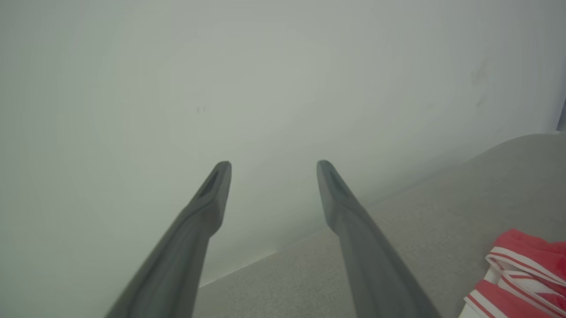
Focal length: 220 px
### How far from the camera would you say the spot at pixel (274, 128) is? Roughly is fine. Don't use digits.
forty-seven centimetres

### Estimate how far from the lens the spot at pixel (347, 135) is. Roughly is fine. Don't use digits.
fifty-two centimetres

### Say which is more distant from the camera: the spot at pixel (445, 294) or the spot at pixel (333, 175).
the spot at pixel (445, 294)

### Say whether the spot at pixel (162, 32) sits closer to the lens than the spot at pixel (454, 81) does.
yes

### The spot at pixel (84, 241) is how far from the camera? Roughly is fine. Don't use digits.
forty-five centimetres

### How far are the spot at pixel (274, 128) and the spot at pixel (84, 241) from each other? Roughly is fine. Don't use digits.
forty-nine centimetres

